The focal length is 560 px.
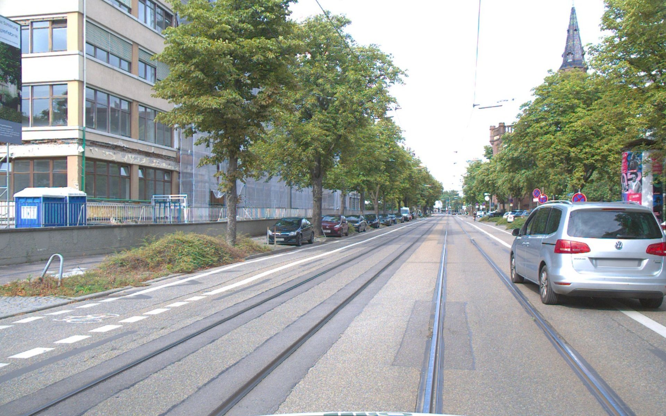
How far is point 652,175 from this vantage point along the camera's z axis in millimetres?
23129

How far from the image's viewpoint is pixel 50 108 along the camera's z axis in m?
39.8

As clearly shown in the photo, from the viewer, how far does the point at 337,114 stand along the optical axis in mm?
37706

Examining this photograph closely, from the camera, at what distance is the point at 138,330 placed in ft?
25.4

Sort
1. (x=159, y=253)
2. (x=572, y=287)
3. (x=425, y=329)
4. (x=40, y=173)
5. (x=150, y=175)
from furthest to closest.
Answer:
(x=150, y=175) > (x=40, y=173) > (x=159, y=253) > (x=572, y=287) > (x=425, y=329)

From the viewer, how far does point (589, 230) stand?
848 centimetres

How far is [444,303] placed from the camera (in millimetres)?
9571

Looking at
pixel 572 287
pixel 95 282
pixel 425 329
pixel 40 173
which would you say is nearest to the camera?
pixel 425 329

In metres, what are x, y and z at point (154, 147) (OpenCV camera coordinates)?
(-13.45, -3.97, 40.98)

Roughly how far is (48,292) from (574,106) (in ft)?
112

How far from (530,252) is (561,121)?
1142 inches

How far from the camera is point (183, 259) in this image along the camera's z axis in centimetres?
1604

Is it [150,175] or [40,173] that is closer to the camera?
[40,173]

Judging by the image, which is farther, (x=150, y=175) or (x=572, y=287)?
(x=150, y=175)

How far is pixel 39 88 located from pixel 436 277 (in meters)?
29.9

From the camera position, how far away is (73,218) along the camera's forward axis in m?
20.1

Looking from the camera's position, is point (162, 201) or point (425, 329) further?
point (162, 201)

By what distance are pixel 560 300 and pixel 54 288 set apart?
32.9ft

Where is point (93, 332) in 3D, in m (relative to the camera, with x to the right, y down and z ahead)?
(-3.29, 1.64, 7.54)

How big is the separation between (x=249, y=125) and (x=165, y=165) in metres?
23.9

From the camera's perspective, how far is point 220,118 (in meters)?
20.0

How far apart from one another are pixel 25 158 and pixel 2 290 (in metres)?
25.0

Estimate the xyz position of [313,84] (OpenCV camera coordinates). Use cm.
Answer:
(-149, -691, 3381)
